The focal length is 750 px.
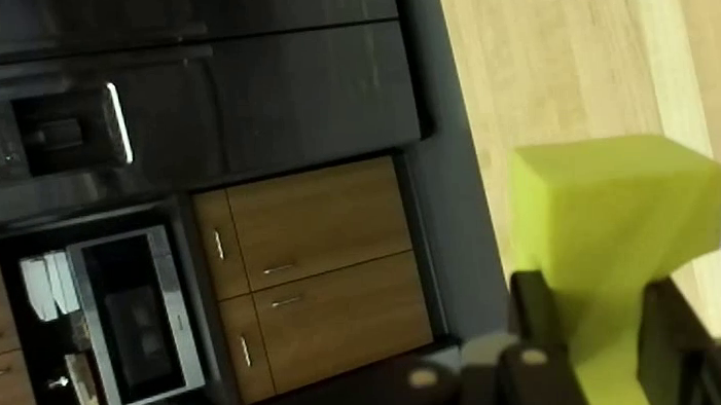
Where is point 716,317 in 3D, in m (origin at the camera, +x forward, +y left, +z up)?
(0.351, -0.175, -0.056)

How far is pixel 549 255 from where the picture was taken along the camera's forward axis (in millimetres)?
150

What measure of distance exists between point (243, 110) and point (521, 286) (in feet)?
7.549

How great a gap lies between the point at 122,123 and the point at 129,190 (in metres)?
0.189

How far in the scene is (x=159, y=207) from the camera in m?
2.595

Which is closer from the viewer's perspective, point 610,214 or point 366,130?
point 610,214

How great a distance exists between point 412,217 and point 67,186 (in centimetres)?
115.5

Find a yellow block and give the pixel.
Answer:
[618,193]

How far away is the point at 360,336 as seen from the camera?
2621mm

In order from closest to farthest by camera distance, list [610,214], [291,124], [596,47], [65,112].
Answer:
1. [610,214]
2. [596,47]
3. [65,112]
4. [291,124]

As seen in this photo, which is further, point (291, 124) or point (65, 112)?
point (291, 124)

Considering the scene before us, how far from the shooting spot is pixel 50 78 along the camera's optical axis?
2190 millimetres

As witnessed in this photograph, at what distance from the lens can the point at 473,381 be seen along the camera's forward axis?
4.88 inches

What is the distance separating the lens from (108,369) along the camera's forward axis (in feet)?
8.288

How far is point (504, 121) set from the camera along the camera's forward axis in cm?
48.6

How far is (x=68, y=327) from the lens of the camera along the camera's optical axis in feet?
8.646

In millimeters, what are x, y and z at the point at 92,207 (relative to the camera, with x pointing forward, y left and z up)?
(2288, 758, -17)

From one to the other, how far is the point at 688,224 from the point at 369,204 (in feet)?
8.269
